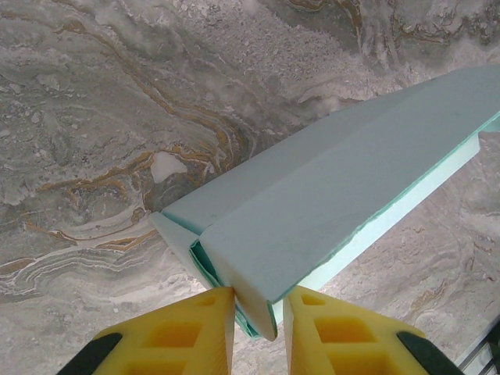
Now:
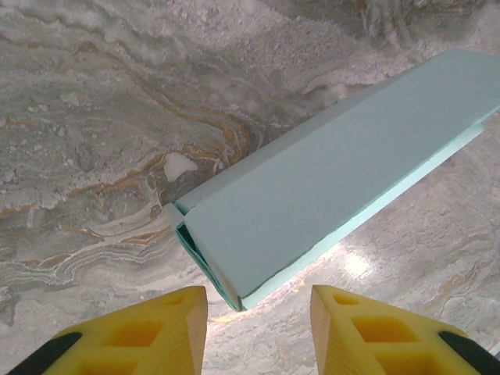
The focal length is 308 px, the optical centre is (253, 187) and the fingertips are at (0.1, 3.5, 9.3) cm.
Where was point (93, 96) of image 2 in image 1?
[76, 81]
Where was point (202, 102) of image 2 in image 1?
[197, 101]
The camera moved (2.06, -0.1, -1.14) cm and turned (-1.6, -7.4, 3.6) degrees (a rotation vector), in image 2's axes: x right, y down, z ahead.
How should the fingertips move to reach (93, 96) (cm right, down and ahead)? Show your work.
Match in image 1: (76, 81)
Lens distortion: small
Corrected for the turn = (76, 81) rotated by (1.6, 7.4, -3.6) degrees = (118, 88)
Parallax in x = 118 − 93 = 25 px
Pixels from centre = 118 − 253 = -135 px
Depth = (focal length × move right − pixels from centre × move ahead) / parallax = (308 × 2.06 − (-135) × (-1.14)) / 25 = (634.48 − 153.9) / 25 = 480.58 / 25 = 19.2 cm
Right of the camera ≈ -10.1 cm
Down from the camera ≈ -5.8 cm
Offset = (right, down, depth) − fingertips = (-10.1, -5.8, 19.2) − (0.1, 3.5, 9.3) = (-10.2, -9.3, 9.9) cm
Would closing now pinch that exact spot? no
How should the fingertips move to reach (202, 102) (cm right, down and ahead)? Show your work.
Match in image 1: (197, 101)
Lens distortion: small
Corrected for the turn = (197, 101) rotated by (1.6, 7.4, -3.6) degrees = (232, 96)
Parallax in x = 232 − 202 = 30 px
Pixels from centre = 232 − 253 = -21 px
Depth = (focal length × move right − pixels from centre × move ahead) / parallax = (308 × 2.06 − (-21) × (-1.14)) / 30 = (634.48 − 23.94) / 30 = 610.54 / 30 = 20.4 cm
Right of the camera = (x − centre x) × depth / focal length = (202 − 253) × 20.4 / 308 = -3.4 cm
Down from the camera = (y − centre y) × depth / focal length = (102 − 187) × 20.4 / 308 = -5.6 cm
Offset = (right, down, depth) − fingertips = (-3.4, -5.6, 20.4) − (0.1, 3.5, 9.3) = (-3.5, -9.1, 11.1) cm
Would closing now pinch that exact spot? no
